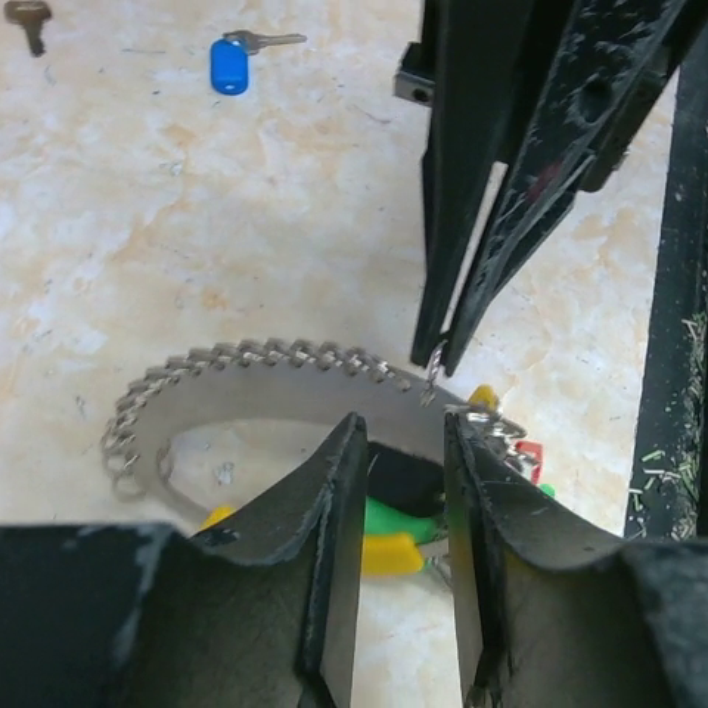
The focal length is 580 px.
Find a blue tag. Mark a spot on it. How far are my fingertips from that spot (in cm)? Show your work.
Where the fingertips would meet: pixel (406, 429), depth ≈ 14.9 cm
Blue tag: pixel (226, 55), depth ≈ 34.6 cm
Ahead = object depth − fingertip depth = 34.6 − 14.9 = 19.7 cm
Right of the fingertips ≈ -10.8 cm
Down from the fingertips ≈ -20.0 cm
Total distance = √(ahead² + right² + down²) = √(19.7² + (-10.8)² + (-20.0)²) = 30.1 cm
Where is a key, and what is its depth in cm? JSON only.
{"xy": [252, 43], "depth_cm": 36.4}
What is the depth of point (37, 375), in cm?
23.4
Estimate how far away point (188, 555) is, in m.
0.038
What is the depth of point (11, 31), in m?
0.333
